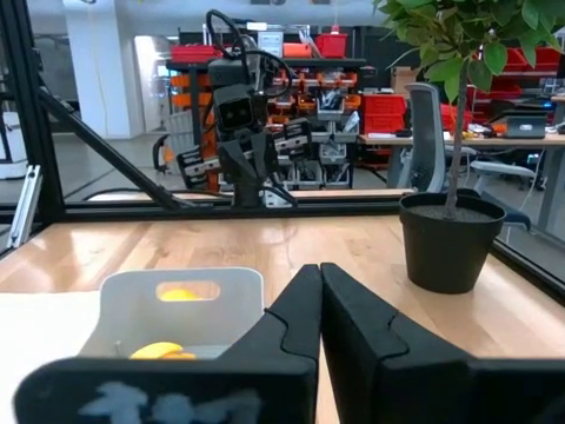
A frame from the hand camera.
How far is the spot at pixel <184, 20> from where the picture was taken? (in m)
4.847

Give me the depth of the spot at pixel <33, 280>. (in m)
0.486

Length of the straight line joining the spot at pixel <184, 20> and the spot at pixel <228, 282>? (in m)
5.302

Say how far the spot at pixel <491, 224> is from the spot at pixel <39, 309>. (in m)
0.509

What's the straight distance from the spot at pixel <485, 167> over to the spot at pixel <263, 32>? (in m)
1.463

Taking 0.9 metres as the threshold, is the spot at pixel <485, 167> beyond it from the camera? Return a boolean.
true

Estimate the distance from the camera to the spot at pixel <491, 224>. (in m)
0.429

